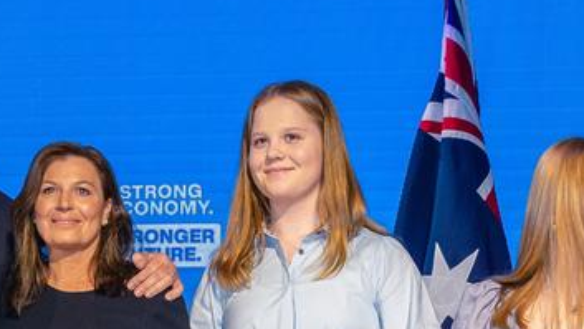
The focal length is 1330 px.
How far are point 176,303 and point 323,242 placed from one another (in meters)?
0.48

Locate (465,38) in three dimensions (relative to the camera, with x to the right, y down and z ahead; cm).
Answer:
(51, -37, 394)

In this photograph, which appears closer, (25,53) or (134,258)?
(134,258)

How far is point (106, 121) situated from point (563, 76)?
1444 millimetres

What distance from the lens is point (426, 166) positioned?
155 inches

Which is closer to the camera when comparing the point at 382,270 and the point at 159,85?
the point at 382,270

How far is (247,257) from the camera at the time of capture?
2.92 m

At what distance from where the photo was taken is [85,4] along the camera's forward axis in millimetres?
4299

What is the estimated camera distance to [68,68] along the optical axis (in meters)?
4.30

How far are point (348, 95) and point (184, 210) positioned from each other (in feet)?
2.09

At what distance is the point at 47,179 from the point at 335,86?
1.24 meters

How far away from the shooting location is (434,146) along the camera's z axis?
12.9 ft

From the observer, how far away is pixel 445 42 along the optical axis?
3.92 meters

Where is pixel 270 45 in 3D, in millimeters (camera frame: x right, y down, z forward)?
(-68, -378, 4227)

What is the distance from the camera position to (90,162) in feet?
10.8

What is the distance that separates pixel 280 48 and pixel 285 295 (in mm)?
1529

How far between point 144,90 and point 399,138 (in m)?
0.83

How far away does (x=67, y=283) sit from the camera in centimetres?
320

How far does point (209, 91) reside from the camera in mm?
4266

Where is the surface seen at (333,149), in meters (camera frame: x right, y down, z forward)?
(0.09, -0.03, 2.91)
